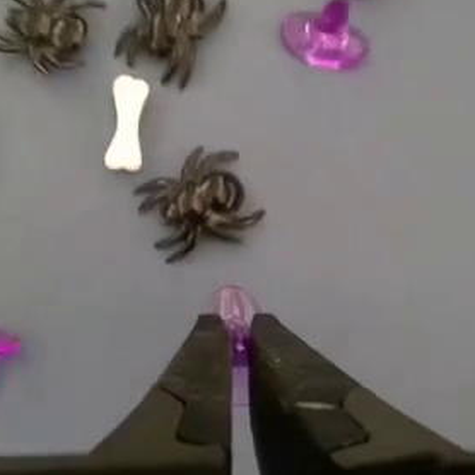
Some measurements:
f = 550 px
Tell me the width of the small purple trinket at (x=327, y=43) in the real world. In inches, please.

0.8

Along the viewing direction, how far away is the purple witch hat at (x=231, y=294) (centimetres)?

14.5

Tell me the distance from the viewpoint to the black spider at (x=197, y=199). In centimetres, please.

14.5

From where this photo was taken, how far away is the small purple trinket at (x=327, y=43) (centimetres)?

15.0

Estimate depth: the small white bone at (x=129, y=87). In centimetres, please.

14.8

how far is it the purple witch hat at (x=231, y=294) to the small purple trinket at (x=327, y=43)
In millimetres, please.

73

